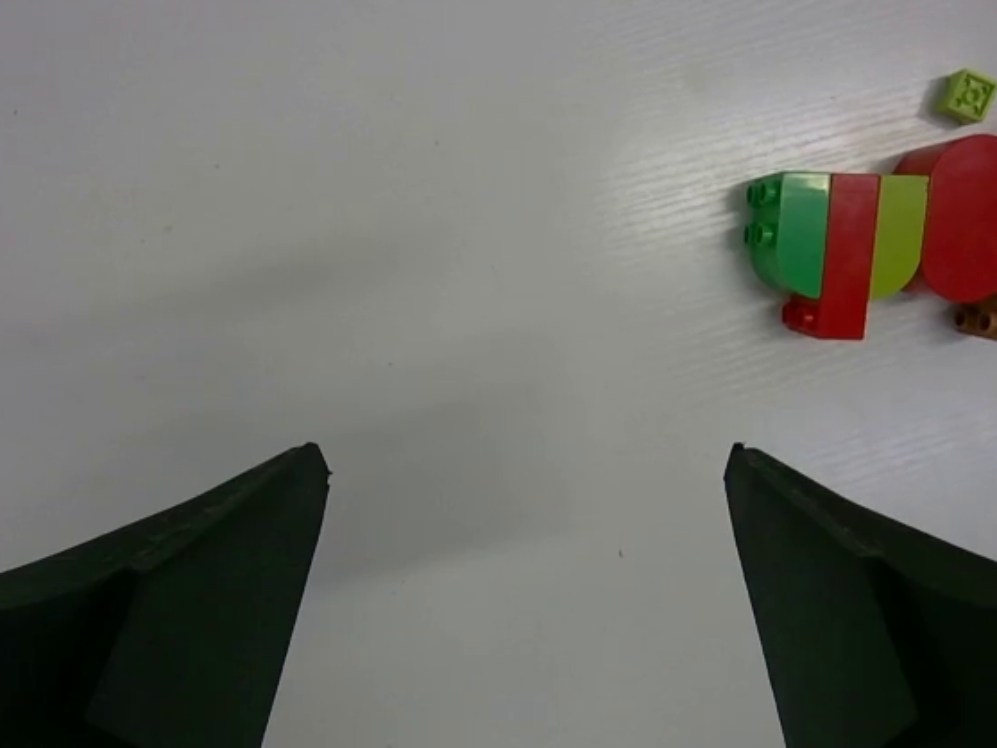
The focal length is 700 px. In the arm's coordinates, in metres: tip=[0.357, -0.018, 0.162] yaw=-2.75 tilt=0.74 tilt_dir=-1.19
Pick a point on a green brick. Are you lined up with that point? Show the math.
Green brick: pixel (967, 99)
Spot straight below the gripper: (532, 374)
Gap right in the image: about 0.174 m
Gap up in the image: about 0.111 m
Image right, in the arm's axes = (cos(yaw), sin(yaw)) = (cos(-2.75), sin(-2.75)) = (-0.924, -0.382)
Image up, in the arm's axes = (-sin(yaw), cos(yaw)) = (0.382, -0.924)
Move = gap right * image right + gap up * image up = 0.174 * (-0.924, -0.382) + 0.111 * (0.382, -0.924) = (-0.118, -0.169) m
Target = tip + move = (0.357, -0.018) + (-0.118, -0.169) = (0.239, -0.187) m
Distance to move = sqrt((-0.118)^2 + (-0.169)^2) = 0.206 m
Lined up (within 0.02 m)? 0.206 >= 0.02, so no
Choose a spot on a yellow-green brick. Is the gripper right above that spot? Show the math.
Yellow-green brick: pixel (903, 195)
Spot straight below the gripper: (532, 374)
Gap right in the image: about 0.141 m
Gap up in the image: about 0.071 m
Image right, in the arm's axes = (cos(yaw), sin(yaw)) = (cos(-2.75), sin(-2.75)) = (-0.924, -0.382)
Image up, in the arm's axes = (-sin(yaw), cos(yaw)) = (0.382, -0.924)
Move = gap right * image right + gap up * image up = 0.141 * (-0.924, -0.382) + 0.071 * (0.382, -0.924) = (-0.103, -0.119) m
Target = tip + move = (0.357, -0.018) + (-0.103, -0.119) = (0.254, -0.137) m
Distance to move = sqrt((-0.103)^2 + (-0.119)^2) = 0.157 m
Lined up (within 0.02 m)? 0.157 >= 0.02, so no
